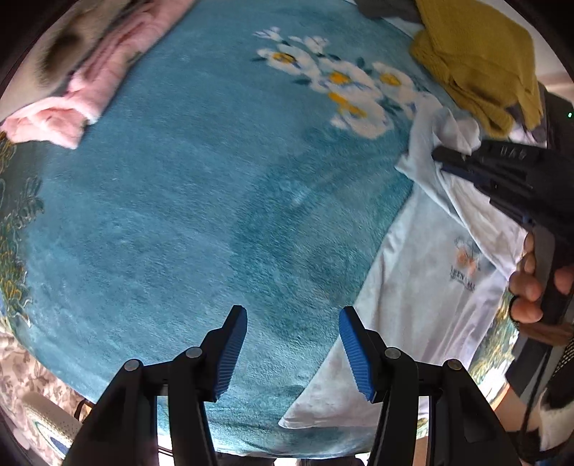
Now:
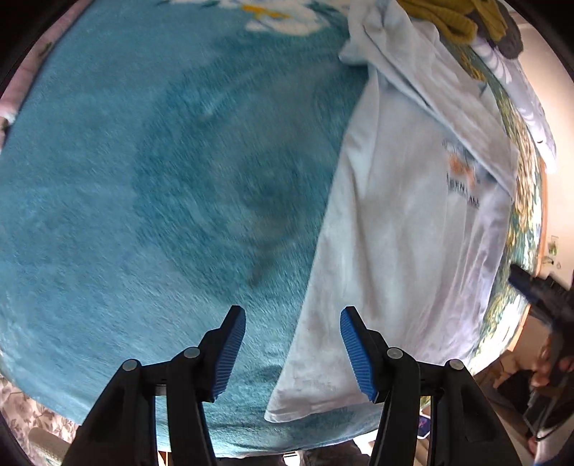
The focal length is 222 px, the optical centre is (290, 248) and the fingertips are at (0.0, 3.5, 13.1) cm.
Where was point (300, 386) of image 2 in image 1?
[312, 403]
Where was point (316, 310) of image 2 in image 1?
[338, 353]
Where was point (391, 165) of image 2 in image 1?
[411, 260]
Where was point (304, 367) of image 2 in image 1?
[319, 390]
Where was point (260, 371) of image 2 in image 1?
[288, 388]
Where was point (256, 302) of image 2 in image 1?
[302, 342]
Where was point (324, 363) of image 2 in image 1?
[334, 390]
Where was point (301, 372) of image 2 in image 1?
[316, 393]
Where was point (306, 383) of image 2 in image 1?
[316, 402]
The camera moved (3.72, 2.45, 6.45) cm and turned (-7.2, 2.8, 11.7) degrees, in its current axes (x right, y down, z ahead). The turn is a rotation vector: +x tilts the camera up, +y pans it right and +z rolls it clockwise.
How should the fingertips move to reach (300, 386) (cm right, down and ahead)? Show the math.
Match in image 1: (312, 403)
Lens distortion: too large to triangulate
Depth by eye ≈ 15.4 cm
Right of the camera ≈ 0.8 cm
Down from the camera ≈ 11.1 cm
Offset = (right, down, depth) − fingertips = (0.8, 11.1, 15.4) − (0.0, 3.5, 13.1) = (0.8, 7.6, 2.3) cm
Between the fingers? no
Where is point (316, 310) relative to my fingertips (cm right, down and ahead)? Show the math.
Match in image 1: (338, 353)
Lens distortion: too large to triangulate
Depth by eye ≈ 14.5 cm
Right of the camera ≈ 1.8 cm
Down from the camera ≈ 4.2 cm
Offset = (right, down, depth) − fingertips = (1.8, 4.2, 14.5) − (0.0, 3.5, 13.1) = (1.8, 0.7, 1.4) cm
Between the fingers? maybe
